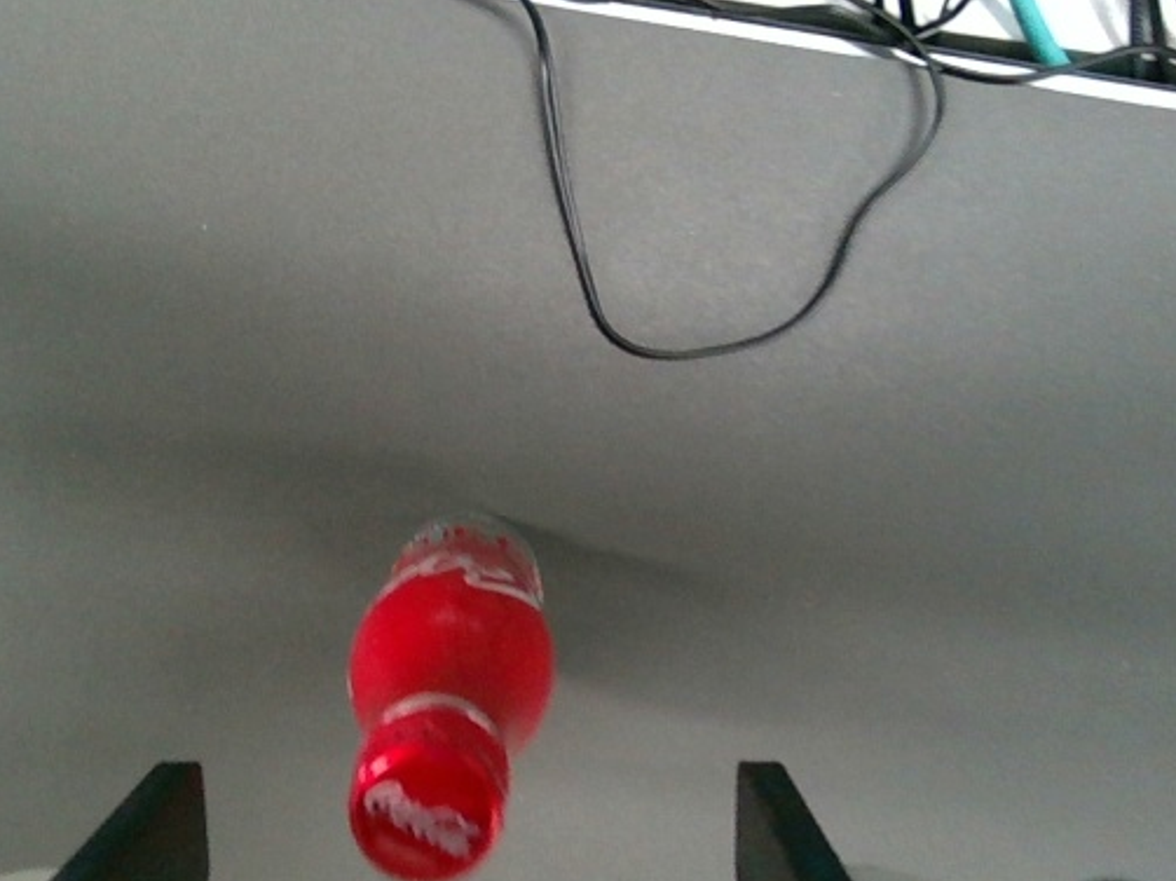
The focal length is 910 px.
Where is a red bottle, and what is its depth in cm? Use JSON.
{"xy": [450, 661], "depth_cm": 20.1}
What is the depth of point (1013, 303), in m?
0.329
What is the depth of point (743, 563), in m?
0.336
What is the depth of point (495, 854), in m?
0.344
